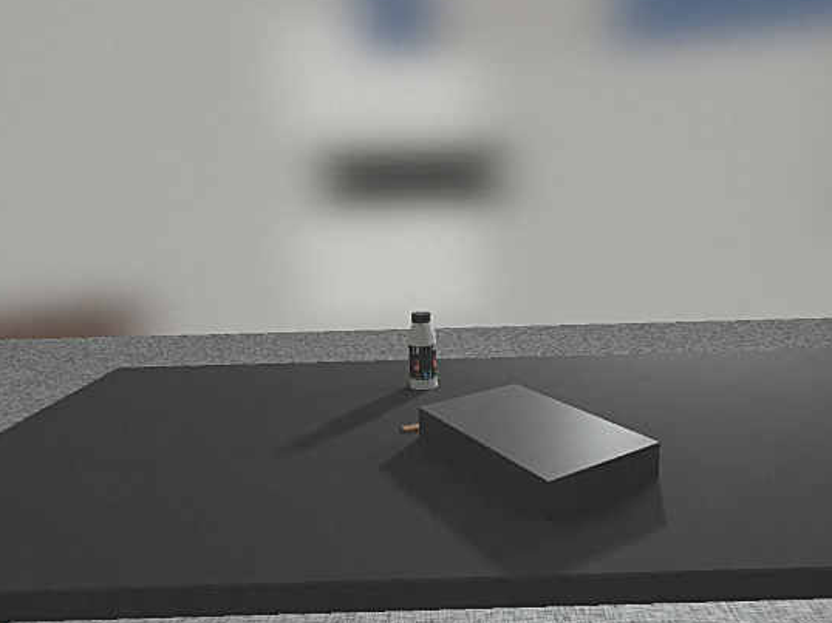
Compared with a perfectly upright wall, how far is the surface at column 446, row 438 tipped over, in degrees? 0°
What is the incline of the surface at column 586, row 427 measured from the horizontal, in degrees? 0°
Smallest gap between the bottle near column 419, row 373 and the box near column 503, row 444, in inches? 6.2 in
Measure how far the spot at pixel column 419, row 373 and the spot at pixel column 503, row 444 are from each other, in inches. 12.9 in
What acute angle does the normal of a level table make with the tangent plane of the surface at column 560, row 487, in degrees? 1°
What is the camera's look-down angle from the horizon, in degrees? 11°
